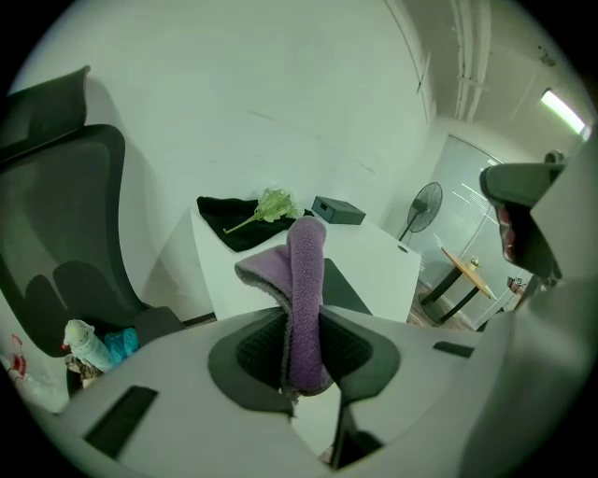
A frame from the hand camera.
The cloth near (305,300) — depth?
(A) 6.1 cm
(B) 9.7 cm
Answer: (B)
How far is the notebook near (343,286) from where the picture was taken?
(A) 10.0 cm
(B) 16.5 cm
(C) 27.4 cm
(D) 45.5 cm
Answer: (C)
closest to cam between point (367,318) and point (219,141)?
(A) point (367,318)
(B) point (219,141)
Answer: (A)
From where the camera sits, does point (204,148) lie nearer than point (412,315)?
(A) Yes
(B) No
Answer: (A)
